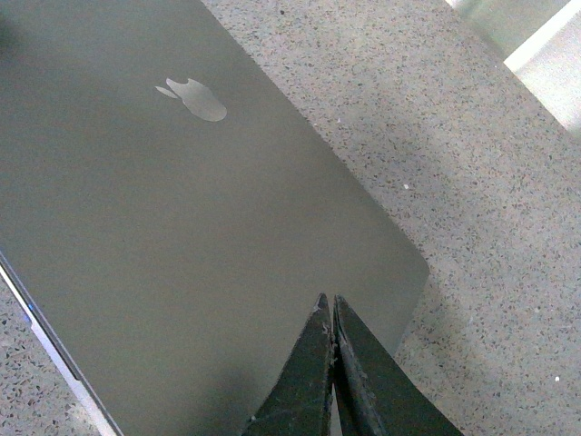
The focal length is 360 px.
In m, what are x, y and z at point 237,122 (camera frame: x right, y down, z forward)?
(-0.037, -0.070, 0.252)

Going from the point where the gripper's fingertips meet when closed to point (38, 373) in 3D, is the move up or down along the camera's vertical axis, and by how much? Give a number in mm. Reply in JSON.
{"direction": "down", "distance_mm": 59}

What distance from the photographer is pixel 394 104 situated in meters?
0.299

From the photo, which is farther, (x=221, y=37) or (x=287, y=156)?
(x=221, y=37)

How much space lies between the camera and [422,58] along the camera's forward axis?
32.2 cm

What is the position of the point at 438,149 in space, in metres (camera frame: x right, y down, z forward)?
(0.121, -0.060, 0.294)

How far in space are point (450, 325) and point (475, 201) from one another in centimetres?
10.2

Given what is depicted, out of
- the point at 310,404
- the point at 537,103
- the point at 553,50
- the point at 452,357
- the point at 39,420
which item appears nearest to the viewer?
the point at 310,404

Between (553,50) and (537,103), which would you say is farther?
(537,103)

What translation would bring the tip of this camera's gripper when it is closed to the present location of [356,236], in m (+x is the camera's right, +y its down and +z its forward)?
(0.036, -0.013, 0.144)

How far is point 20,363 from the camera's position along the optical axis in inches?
7.62

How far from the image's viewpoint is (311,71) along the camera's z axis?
295mm

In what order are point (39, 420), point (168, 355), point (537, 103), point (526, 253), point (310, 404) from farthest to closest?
point (537, 103)
point (526, 253)
point (39, 420)
point (168, 355)
point (310, 404)

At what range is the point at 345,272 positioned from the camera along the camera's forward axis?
0.233 meters

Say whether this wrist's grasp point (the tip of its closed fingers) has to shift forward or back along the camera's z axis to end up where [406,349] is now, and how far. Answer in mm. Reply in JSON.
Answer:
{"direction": "forward", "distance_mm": 137}

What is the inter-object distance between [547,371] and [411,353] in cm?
10.2

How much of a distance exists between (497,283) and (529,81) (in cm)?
20.1

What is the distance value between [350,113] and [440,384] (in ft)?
0.676

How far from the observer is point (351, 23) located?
0.319 metres

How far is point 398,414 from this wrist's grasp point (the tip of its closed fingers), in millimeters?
43

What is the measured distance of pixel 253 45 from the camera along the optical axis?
29.3 centimetres

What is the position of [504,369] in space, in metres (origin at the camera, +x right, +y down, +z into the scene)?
(0.146, 0.100, 0.245)

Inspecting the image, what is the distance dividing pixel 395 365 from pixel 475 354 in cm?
21.1

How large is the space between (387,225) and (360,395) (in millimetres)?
194

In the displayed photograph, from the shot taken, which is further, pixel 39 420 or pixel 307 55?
pixel 307 55

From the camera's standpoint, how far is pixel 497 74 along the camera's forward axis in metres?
0.334

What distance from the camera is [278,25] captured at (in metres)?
0.303
